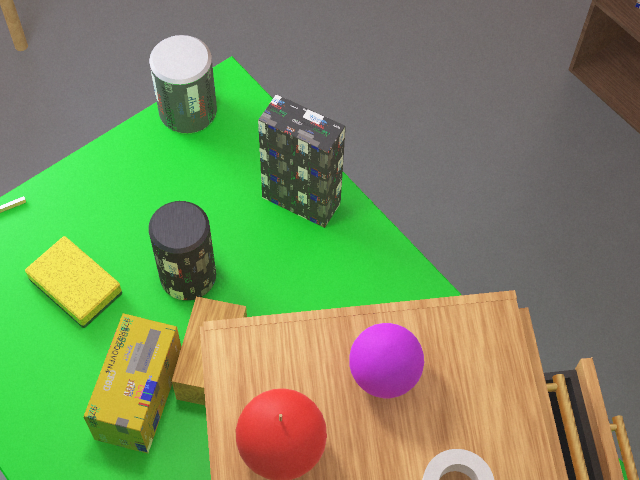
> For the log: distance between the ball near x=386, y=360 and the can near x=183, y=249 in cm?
Roughly 37 cm.
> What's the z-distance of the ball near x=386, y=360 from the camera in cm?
Roughly 89 cm.
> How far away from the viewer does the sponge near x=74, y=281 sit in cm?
Roughly 127 cm.
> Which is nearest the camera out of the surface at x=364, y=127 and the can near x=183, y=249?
The can near x=183, y=249.
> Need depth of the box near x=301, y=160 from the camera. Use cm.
Roughly 124 cm.
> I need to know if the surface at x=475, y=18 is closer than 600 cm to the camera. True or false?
True.
